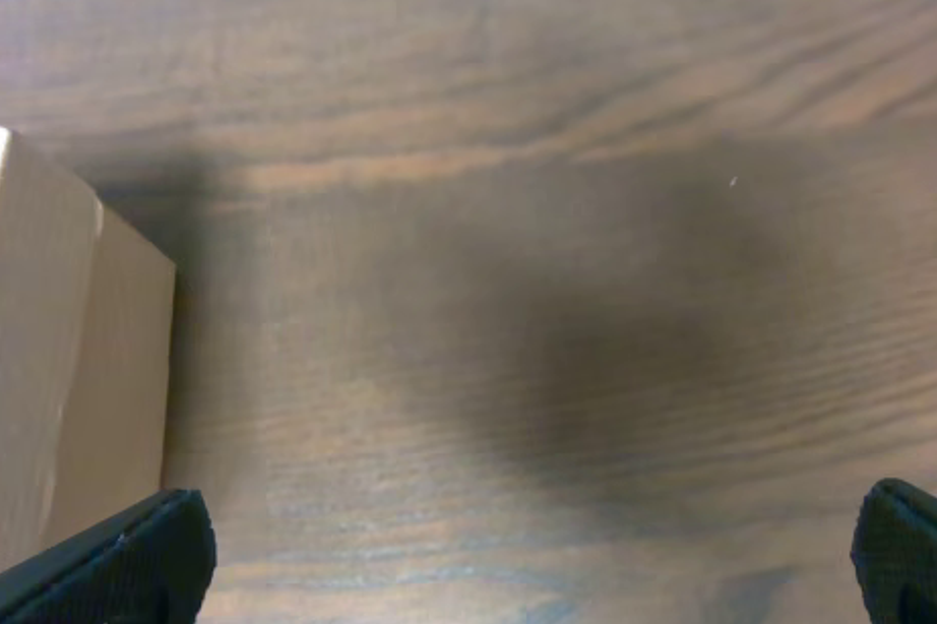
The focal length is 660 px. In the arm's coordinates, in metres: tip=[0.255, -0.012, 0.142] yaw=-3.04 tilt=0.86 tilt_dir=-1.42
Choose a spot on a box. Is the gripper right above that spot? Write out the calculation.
Box: at (23, 285)
Where the gripper would land: (546, 574)
Error right in the image ≈ -0.151 m
Error up in the image ≈ 0.075 m
Image right, in the arm's axes = (cos(yaw), sin(yaw)) = (cos(-3.04), sin(-3.04)) = (-0.995, -0.101)
Image up, in the arm's axes = (-sin(yaw), cos(yaw)) = (0.101, -0.995)
Move = error right · image right + error up · image up = -0.151 · (-0.995, -0.101) + 0.075 · (0.101, -0.995) = (0.158, -0.059) m
New position = tip + move = (0.255, -0.012) + (0.158, -0.059) = (0.413, -0.071) m
Length of the move = √(0.158² + (-0.059)²) = 0.169 m
Lined up (within 0.02 m)? 0.169 ≥ 0.02, so no
